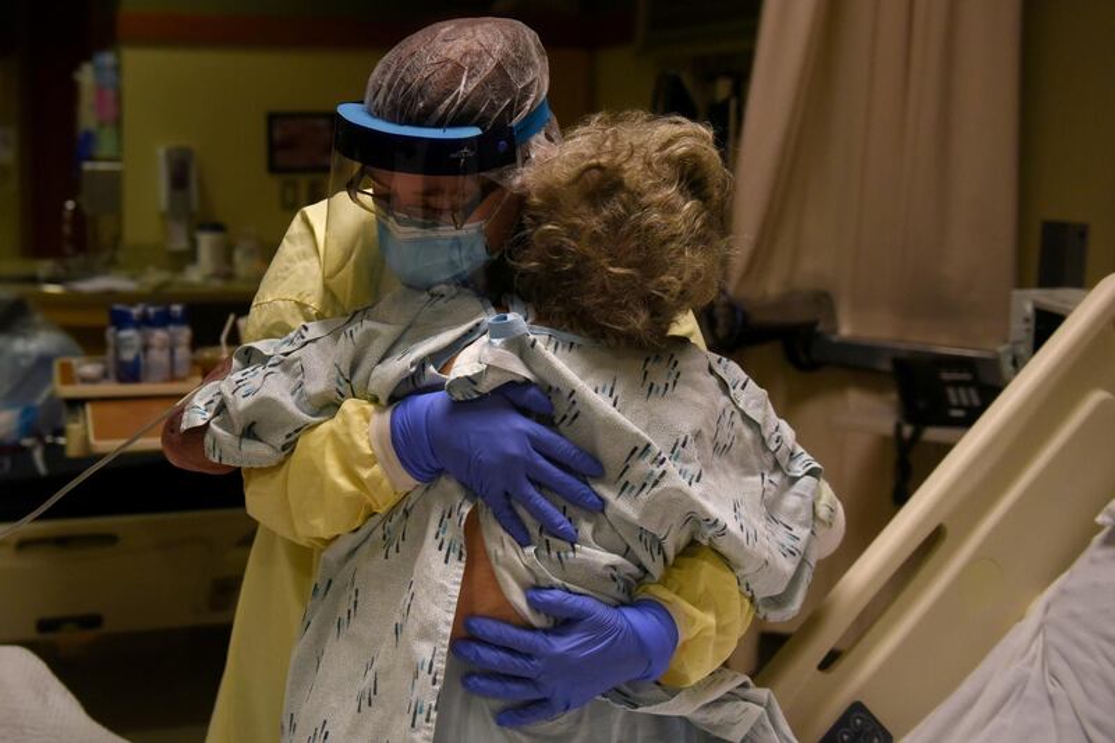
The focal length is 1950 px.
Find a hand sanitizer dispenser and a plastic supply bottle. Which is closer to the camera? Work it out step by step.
Hand sanitizer dispenser: at (177, 197), depth ~ 444.4 cm
Plastic supply bottle: at (112, 339), depth ~ 307.6 cm
Depths: 307.6 < 444.4
Answer: plastic supply bottle
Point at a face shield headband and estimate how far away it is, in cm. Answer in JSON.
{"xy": [431, 144], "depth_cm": 181.5}
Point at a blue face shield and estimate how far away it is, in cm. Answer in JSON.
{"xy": [416, 195], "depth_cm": 185.3}
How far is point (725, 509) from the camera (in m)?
1.862
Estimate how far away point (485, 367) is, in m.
1.803
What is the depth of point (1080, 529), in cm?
239.1
